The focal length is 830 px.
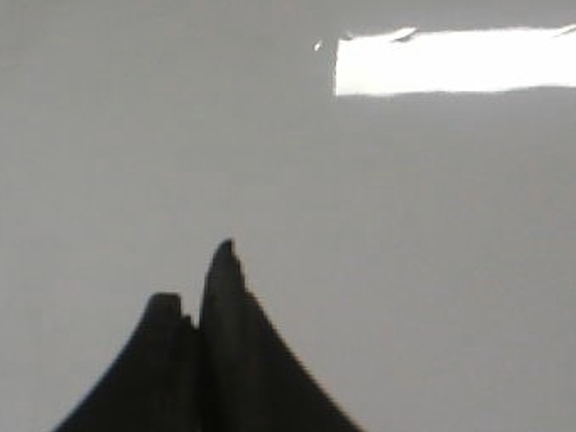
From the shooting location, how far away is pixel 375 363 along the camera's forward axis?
47.0cm

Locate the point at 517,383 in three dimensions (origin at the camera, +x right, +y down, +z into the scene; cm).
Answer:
(12.2, 9.0, 47.0)

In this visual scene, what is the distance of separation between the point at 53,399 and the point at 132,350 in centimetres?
37.6

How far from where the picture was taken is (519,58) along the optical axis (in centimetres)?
52.6

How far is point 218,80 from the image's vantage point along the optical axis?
0.514 meters

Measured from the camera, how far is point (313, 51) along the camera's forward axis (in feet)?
1.713

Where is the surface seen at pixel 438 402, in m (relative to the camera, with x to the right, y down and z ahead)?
(0.080, 0.100, 0.465)

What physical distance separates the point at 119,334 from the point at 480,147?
23.9 cm

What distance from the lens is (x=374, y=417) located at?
461mm

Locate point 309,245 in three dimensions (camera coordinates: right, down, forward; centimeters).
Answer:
(1.2, 1.7, 48.5)

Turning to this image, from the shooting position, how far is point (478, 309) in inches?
18.93

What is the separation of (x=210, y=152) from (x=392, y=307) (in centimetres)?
13.9

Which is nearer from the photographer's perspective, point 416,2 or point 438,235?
point 438,235

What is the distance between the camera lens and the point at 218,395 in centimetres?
10.6

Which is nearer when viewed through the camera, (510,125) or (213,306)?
(213,306)

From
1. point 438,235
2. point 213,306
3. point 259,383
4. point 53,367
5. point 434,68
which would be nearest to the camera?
point 259,383

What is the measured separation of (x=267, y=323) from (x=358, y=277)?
14.78 inches

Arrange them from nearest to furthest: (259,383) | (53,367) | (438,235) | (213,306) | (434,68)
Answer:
(259,383) < (213,306) < (53,367) < (438,235) < (434,68)

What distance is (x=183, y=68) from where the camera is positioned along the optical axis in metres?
0.516

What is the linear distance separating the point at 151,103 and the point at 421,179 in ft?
0.559

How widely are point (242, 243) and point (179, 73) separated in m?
0.118

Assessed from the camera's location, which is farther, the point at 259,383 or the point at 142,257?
the point at 142,257

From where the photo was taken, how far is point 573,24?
1.753ft
